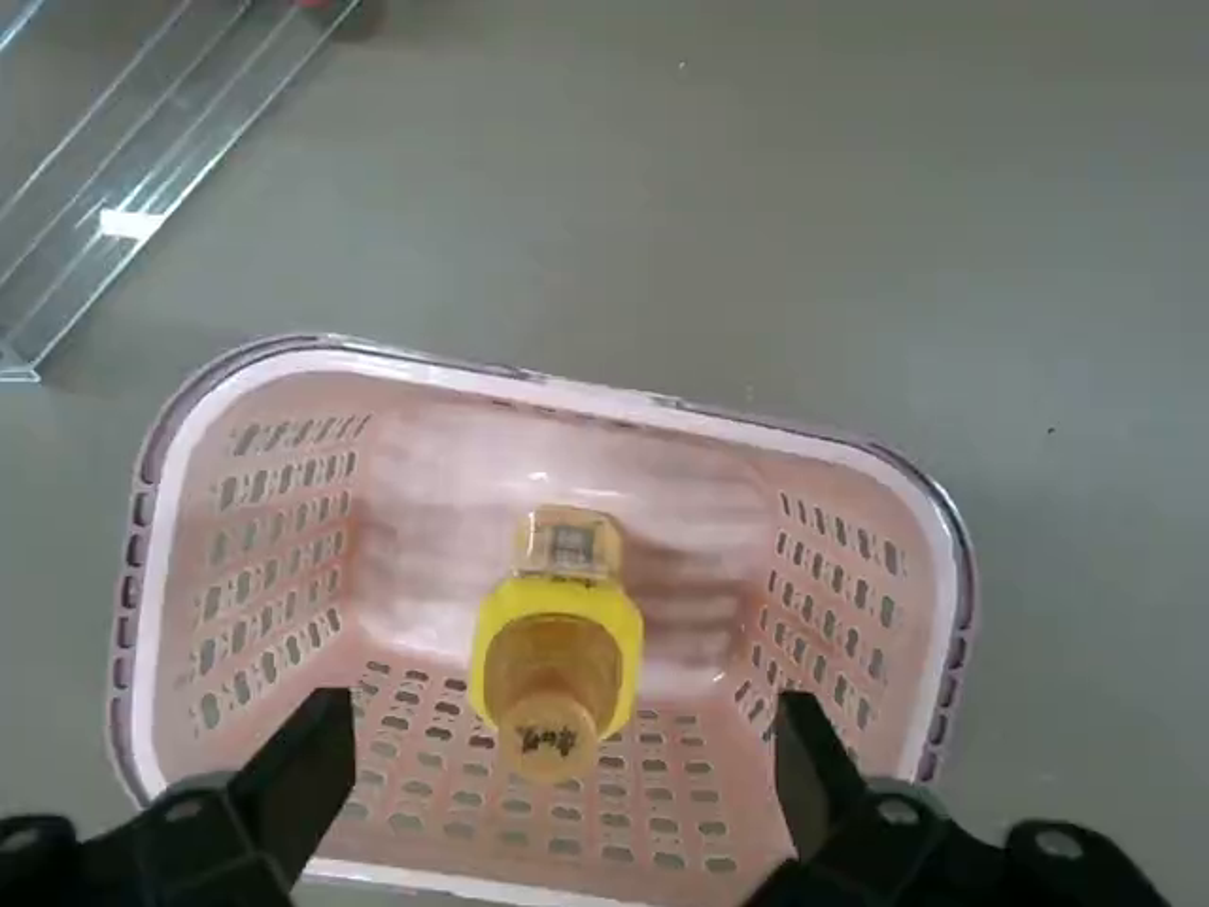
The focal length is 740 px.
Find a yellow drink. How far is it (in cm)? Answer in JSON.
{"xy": [558, 652], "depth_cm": 23.7}
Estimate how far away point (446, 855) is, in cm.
28.5
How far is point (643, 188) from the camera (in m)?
0.411
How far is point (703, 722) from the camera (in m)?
0.416
